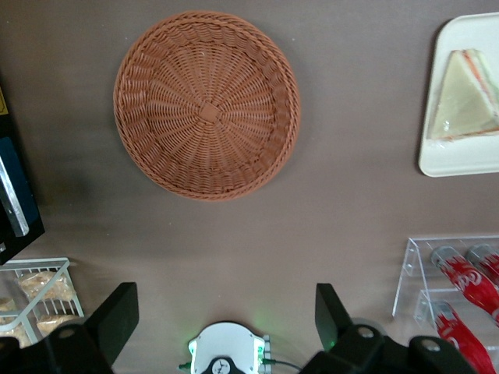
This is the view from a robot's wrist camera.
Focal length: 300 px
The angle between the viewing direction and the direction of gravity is 23°.
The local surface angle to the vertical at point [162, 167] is 31°.
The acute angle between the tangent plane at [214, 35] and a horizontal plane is 60°.
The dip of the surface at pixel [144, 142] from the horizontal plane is 59°.
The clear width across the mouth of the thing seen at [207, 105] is 27.4 centimeters.
